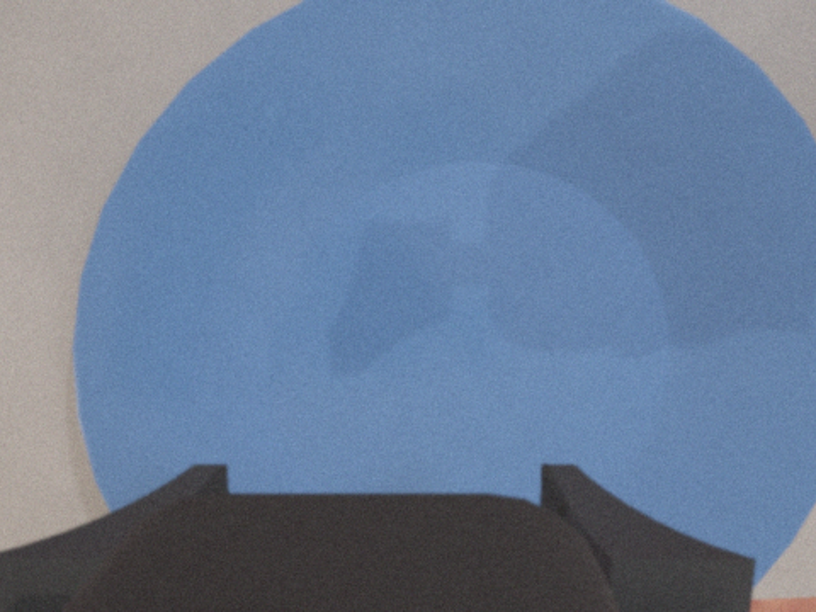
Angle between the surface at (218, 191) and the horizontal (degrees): 27
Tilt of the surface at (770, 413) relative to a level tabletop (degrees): 27
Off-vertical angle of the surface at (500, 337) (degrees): 90
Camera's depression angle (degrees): 76
